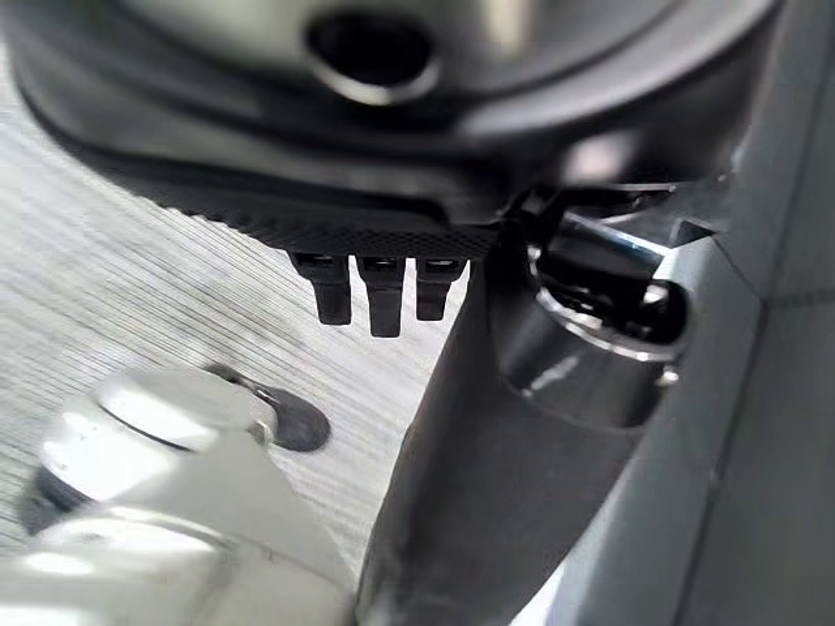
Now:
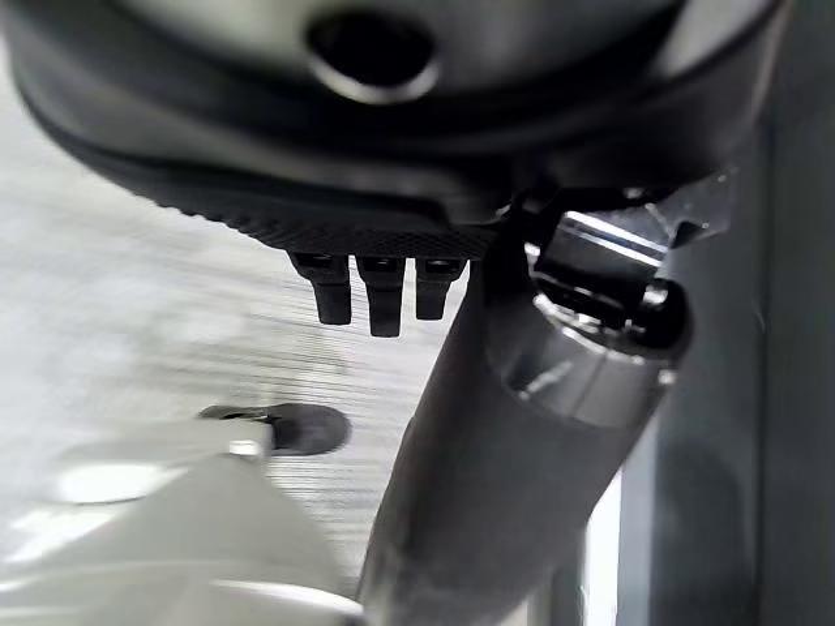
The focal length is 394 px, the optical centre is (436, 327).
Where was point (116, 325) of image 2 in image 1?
[129, 248]
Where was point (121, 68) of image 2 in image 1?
on the gripper
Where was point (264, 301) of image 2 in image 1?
[278, 275]
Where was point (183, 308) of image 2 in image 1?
[200, 255]
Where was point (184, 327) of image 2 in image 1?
[194, 273]
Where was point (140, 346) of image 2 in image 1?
[144, 275]
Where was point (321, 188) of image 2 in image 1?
on the gripper
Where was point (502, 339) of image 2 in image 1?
on the gripper
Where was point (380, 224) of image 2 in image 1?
on the gripper
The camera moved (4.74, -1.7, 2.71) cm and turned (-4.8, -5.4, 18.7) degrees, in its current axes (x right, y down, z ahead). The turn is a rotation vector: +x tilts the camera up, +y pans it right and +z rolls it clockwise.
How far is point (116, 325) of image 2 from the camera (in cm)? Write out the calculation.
In image 1: (129, 248)
Lens distortion: small
Without the rotation = (129, 248) rotated by (4.8, 5.4, -18.7) degrees = (168, 312)
Disparity in x = 168 − 116 = 52 px
Pixels from centre = 168 − 436 = -268 px
Depth = (focal length × move right − pixels from centre × move ahead) ÷ disparity = (394 × 4.74 − (-268) × 2.71) ÷ 52 = (1867.56 − (-726.28)) ÷ 52 = 2593.84 ÷ 52 = 49.9 cm
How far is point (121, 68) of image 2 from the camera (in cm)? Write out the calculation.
In image 1: it moves with the camera, so can't triangulate
Depth ≈ 4.5 cm
